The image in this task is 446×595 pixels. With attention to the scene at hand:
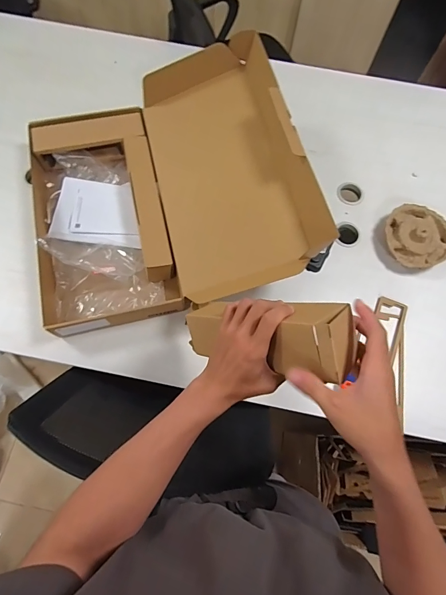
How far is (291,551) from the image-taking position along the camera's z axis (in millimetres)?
356

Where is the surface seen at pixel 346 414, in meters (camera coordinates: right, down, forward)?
(0.123, 0.116, 0.347)

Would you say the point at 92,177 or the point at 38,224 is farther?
the point at 92,177

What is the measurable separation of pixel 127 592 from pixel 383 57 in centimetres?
241.9

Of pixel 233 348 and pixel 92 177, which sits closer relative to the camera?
pixel 233 348

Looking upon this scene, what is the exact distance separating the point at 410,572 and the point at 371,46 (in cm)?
185.2

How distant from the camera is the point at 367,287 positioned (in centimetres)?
82.2

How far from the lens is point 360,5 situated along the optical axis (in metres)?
1.394

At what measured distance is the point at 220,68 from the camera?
810mm

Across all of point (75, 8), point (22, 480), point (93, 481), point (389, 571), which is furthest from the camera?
point (75, 8)

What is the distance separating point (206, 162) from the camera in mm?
793

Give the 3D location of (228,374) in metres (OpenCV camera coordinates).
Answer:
(0.006, 0.093, 0.425)

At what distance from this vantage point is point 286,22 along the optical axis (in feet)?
4.855

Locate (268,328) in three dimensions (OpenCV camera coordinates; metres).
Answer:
(0.053, 0.037, 0.409)

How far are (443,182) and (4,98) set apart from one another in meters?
1.283

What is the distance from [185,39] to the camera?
49.04 inches

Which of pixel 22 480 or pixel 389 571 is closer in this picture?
pixel 389 571

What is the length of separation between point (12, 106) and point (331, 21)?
4.271 ft

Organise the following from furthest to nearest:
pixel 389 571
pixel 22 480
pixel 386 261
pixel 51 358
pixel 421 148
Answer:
pixel 22 480 > pixel 421 148 > pixel 386 261 > pixel 51 358 > pixel 389 571

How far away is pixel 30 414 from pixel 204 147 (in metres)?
0.648

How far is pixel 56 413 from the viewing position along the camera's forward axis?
2.054 feet

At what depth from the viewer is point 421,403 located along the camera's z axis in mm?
874

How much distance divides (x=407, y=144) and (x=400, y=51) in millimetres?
1295
